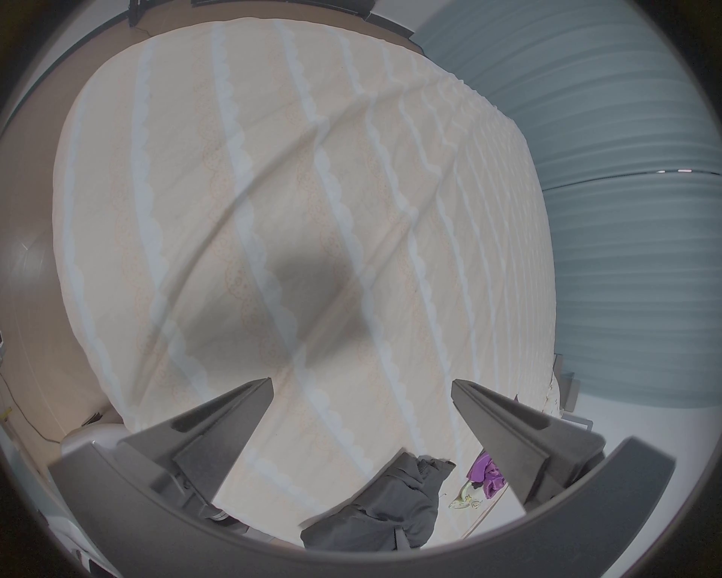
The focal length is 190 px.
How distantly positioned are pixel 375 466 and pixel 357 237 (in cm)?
26.1

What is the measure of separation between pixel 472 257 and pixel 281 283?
0.263 meters

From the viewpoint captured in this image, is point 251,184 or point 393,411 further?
point 393,411

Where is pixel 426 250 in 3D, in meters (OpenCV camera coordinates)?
(0.075, -0.043, 0.211)

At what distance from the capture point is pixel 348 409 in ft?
0.545

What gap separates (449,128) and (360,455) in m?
0.477

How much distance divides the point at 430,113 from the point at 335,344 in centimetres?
33.8

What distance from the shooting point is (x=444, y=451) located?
0.262 metres

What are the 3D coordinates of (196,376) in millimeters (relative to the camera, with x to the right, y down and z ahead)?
(-113, 61, 103)

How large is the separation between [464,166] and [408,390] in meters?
0.342

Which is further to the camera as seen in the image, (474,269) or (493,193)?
(493,193)

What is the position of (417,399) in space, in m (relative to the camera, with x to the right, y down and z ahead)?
(0.071, 0.134, 0.213)

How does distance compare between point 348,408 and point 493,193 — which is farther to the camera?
point 493,193

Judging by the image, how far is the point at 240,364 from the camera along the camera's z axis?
0.120m

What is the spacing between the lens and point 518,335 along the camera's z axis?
40.4cm

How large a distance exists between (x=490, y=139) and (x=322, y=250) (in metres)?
0.528

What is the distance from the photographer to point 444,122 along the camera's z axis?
0.239 metres

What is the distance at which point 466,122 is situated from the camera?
28.1 centimetres

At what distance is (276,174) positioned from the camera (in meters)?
0.131

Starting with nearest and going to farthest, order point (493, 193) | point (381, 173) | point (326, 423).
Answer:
point (326, 423)
point (381, 173)
point (493, 193)

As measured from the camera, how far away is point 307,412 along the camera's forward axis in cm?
14.6

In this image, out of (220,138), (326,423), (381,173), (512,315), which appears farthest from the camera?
(512,315)

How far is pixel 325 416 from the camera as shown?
154 mm
